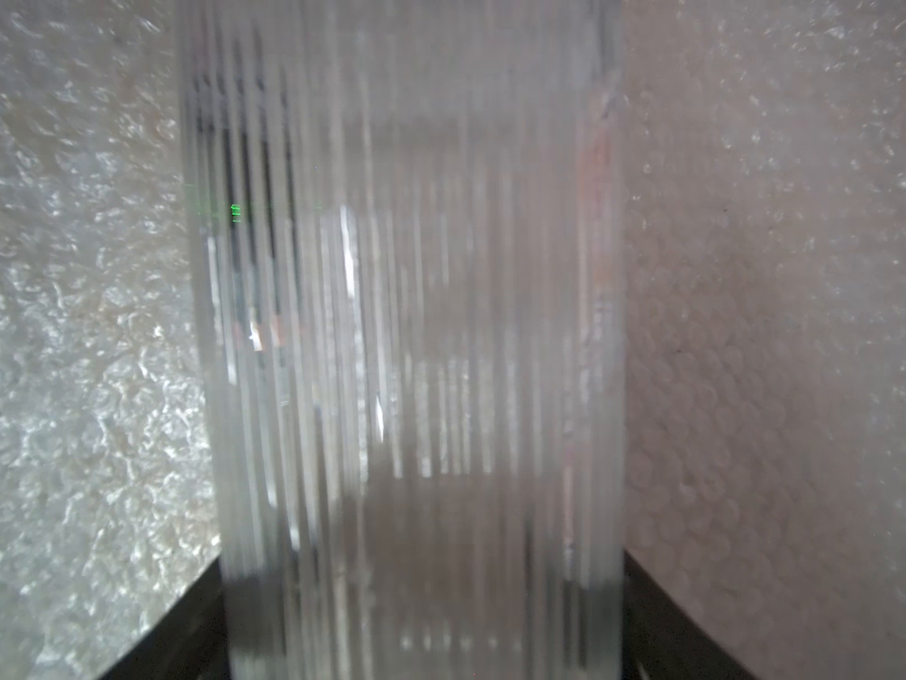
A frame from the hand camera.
Operator: How far away along the pointing direction is the bubble wrap @ 44,513 from the gripper fingertips?
Robot: 1.0 centimeters or so.
Operator: Is the gripper more to the left than the bubble wrap @ 44,513 is? Answer yes or no.
Robot: no
